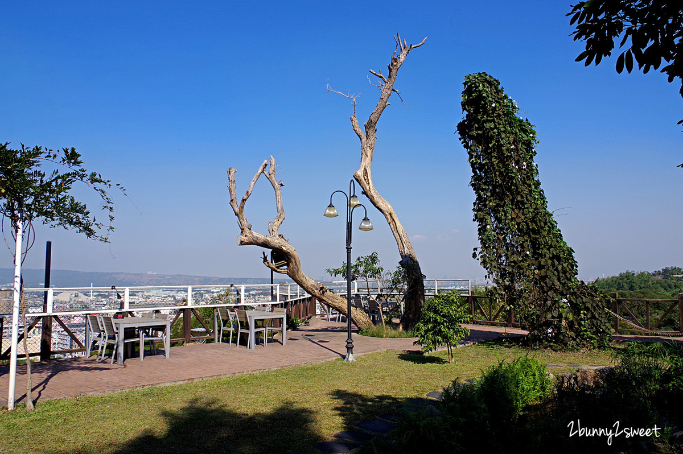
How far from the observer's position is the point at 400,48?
12.5 meters

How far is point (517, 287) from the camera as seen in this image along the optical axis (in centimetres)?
920

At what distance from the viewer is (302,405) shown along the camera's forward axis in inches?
207

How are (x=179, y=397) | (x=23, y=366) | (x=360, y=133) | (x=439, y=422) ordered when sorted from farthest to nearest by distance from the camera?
(x=360, y=133)
(x=23, y=366)
(x=179, y=397)
(x=439, y=422)

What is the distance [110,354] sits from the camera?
9.18 meters

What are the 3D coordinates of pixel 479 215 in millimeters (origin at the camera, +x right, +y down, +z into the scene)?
(2843, -240, 9430)

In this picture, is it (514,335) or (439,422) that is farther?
(514,335)

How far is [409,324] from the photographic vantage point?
12.5 metres

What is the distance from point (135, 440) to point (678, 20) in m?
5.12

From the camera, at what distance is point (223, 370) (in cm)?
749

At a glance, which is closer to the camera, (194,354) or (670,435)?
(670,435)

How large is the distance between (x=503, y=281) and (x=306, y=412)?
18.8ft

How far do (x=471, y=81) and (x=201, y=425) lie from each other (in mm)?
8257

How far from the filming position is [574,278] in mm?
8922

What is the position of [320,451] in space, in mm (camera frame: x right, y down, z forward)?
(-169, 1827, 3725)

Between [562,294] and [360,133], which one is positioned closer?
[562,294]

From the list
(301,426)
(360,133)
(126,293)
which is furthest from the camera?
(360,133)

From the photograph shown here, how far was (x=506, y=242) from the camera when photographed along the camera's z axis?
30.3ft

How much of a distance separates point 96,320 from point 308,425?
588cm

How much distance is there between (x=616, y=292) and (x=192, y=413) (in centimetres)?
1105

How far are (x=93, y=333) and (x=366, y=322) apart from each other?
688 cm

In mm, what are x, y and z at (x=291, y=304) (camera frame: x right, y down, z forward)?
(-1679, 2571, 15258)

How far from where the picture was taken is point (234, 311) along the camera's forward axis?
10.6 metres
